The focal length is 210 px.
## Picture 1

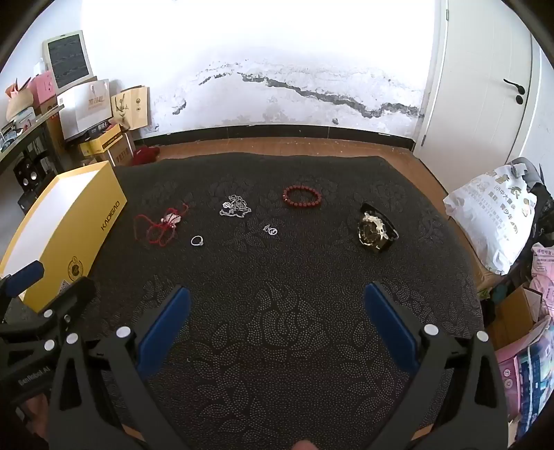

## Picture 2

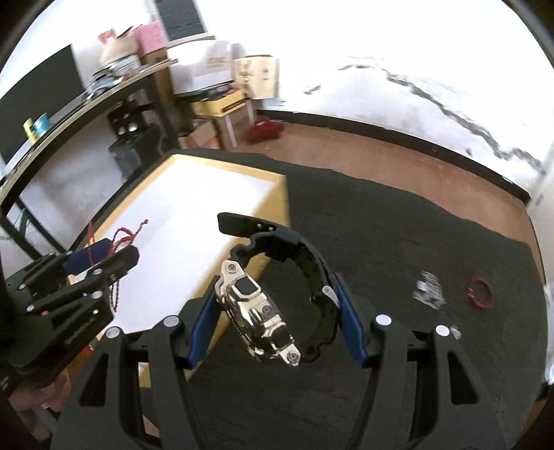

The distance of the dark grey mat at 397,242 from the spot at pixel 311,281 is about 28 centimetres.
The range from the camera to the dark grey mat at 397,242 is 32 centimetres.
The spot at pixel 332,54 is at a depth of 103 centimetres.
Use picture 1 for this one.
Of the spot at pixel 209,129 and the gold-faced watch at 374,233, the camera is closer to the gold-faced watch at 374,233.
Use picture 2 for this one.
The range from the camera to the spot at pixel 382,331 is 7 centimetres.
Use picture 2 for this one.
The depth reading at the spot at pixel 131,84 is 58 centimetres.
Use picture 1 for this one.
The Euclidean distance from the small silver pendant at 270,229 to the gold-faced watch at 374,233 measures 16 centimetres.
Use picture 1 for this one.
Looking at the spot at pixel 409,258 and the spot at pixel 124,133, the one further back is the spot at pixel 124,133.
